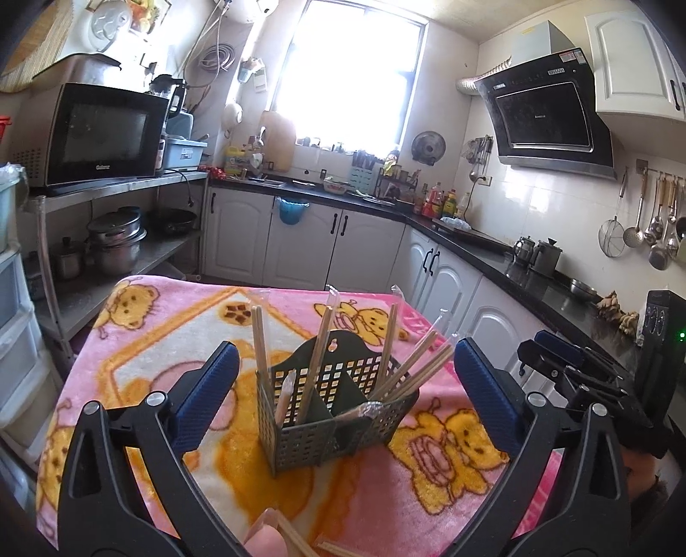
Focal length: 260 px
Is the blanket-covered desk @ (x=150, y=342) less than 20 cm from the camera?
no
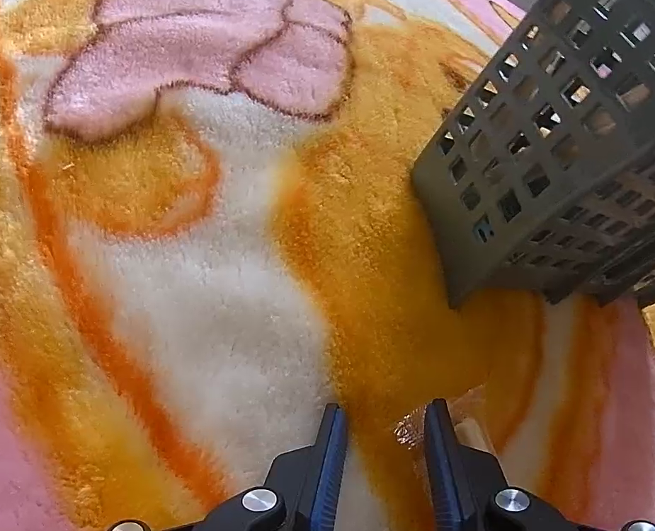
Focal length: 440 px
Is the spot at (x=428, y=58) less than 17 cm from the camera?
no
